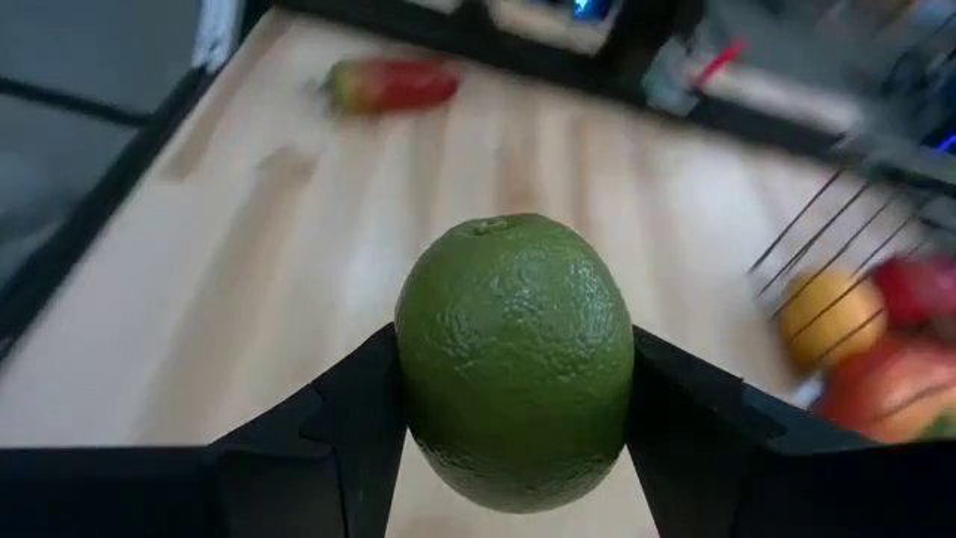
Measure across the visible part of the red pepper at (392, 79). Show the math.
True span ≈ 4.0 cm
Endpoints: (392, 60), (392, 111)
Apparent span = 111 - 60 = 51 px
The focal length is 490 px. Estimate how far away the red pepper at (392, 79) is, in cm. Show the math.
Distance = focal length · true span / apparent span = 490 · 4.0 / 51 = 38.4 cm
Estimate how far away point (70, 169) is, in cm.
29.5
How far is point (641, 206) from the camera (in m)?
0.427
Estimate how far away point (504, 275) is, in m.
0.078
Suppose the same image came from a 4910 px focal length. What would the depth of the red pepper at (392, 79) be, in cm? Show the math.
Distance = focal length · true span / apparent span = 4910 · 4.0 / 51 = 385.1 cm
